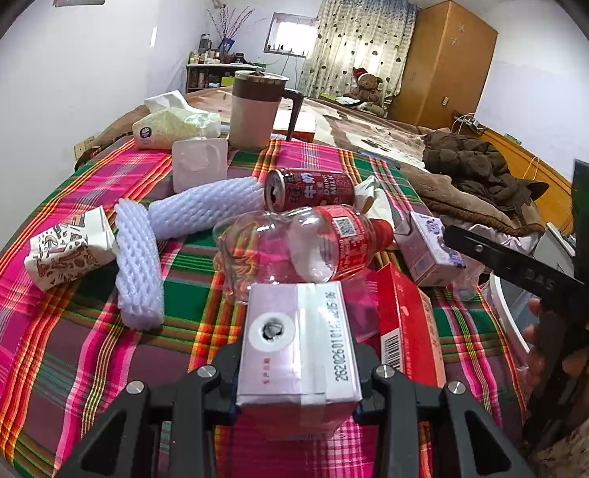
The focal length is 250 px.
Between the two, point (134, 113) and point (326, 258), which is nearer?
point (326, 258)

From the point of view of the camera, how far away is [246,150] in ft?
1.265

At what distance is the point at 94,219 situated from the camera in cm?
16.3

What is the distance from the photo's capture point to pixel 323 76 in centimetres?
218.5

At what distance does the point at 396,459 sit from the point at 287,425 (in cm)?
4.9

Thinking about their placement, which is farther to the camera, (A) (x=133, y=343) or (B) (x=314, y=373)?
(A) (x=133, y=343)

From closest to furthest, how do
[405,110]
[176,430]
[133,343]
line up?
[176,430] < [133,343] < [405,110]

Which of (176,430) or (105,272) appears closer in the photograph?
(176,430)

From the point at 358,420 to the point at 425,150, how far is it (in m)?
1.421

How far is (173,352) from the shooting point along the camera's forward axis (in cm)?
12.1

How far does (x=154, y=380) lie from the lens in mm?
104

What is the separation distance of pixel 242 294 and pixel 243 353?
0.064 metres

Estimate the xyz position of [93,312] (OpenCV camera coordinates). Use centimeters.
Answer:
(-14.1, 4.7, 12.4)

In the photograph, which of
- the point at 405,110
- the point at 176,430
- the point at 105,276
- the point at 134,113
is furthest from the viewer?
the point at 405,110

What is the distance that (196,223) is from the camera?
19.9cm

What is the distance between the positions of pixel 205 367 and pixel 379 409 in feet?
0.204

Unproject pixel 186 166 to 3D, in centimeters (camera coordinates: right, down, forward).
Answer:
(-11.5, -8.0, 24.0)

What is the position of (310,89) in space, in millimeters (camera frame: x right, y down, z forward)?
(166, -1606, 2274)

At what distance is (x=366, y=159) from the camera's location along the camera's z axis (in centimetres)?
45.9

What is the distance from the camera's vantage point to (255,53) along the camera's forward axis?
207.0 cm

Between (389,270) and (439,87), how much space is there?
2220mm

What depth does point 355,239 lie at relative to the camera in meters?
0.164

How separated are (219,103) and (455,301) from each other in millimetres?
1088
